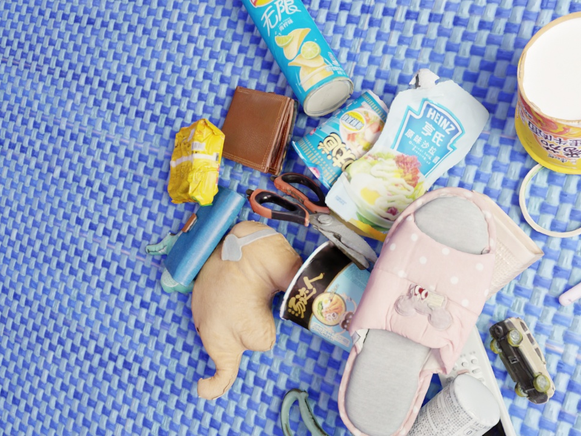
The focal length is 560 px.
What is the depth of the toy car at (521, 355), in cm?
57.6
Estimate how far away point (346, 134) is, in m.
0.601
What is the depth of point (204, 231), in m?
0.695
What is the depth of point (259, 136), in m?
0.712
